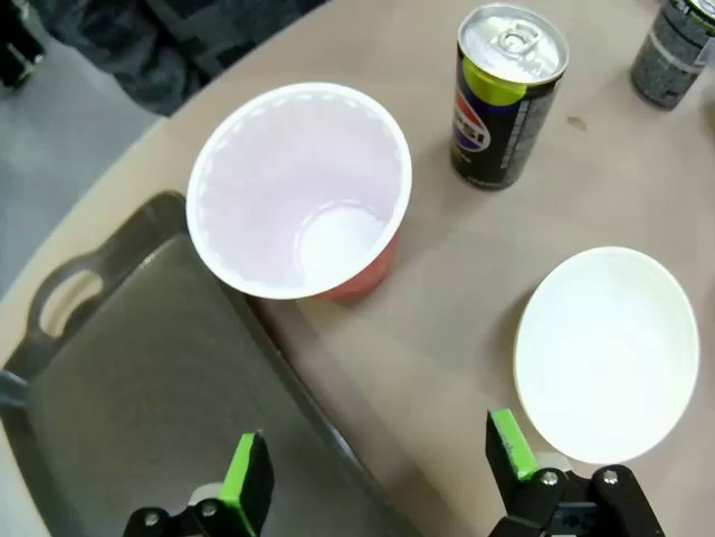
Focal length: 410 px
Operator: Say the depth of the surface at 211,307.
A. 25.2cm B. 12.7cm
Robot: A
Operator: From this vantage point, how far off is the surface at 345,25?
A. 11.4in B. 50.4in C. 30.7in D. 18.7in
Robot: A
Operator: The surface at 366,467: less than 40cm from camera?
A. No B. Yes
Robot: B
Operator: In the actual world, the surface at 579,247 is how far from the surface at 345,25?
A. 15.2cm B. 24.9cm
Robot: B
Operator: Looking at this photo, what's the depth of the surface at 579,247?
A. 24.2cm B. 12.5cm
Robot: A
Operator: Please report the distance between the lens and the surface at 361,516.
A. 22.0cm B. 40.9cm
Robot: A
